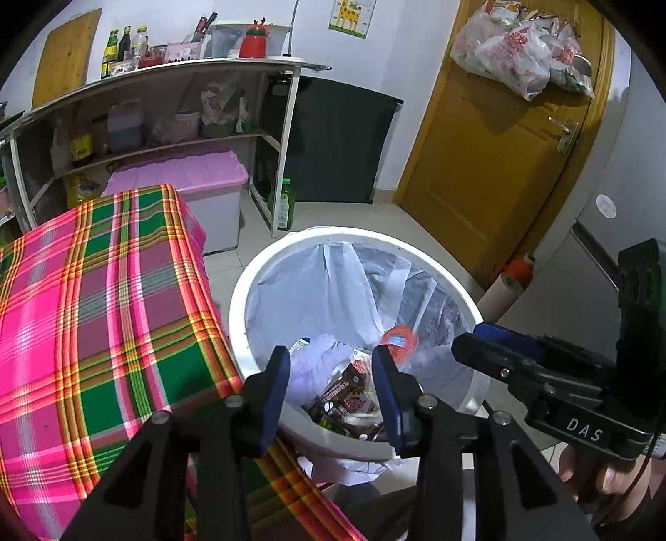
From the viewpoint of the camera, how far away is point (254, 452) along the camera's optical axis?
0.211ft

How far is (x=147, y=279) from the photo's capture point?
7.48 inches

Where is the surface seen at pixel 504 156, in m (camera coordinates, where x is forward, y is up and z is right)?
(0.863, 0.595, 0.805)

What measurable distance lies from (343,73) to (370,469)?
1509 mm

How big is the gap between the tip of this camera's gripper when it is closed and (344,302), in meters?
0.203

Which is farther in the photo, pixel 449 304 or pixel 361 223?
pixel 361 223

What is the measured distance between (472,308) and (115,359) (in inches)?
13.00

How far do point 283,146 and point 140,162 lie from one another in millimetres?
608

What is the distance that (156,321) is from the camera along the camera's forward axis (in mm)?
168

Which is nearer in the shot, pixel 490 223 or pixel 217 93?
pixel 217 93

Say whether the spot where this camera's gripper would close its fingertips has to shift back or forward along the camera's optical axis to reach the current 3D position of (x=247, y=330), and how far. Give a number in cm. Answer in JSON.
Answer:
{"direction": "forward", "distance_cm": 5.5}

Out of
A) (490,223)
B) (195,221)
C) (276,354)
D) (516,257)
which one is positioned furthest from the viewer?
(490,223)

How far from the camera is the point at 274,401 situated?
8.6 centimetres

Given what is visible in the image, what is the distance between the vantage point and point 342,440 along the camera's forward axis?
13.4 centimetres

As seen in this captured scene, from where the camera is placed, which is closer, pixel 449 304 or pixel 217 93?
pixel 449 304

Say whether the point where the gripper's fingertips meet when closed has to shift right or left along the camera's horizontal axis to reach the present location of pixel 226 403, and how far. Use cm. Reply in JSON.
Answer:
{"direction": "left", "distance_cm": 3.4}

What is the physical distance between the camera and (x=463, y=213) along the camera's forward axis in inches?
45.98

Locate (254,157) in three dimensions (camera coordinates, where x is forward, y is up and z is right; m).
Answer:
(1.127, 0.641, -0.373)

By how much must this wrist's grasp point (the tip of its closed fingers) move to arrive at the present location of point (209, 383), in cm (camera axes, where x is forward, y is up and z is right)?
(1.8, -3.0, -7.9)

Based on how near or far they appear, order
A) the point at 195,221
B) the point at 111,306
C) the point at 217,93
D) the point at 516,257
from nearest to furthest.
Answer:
the point at 111,306, the point at 195,221, the point at 217,93, the point at 516,257

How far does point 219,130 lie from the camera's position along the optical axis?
832 millimetres

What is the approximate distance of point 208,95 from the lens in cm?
64.4

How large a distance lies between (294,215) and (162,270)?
41.96 inches

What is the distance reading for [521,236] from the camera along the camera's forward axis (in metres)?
0.909

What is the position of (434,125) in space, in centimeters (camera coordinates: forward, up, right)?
(113.5, 89.4, 58.5)

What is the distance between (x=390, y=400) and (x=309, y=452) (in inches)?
3.89

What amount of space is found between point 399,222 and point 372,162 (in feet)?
1.253
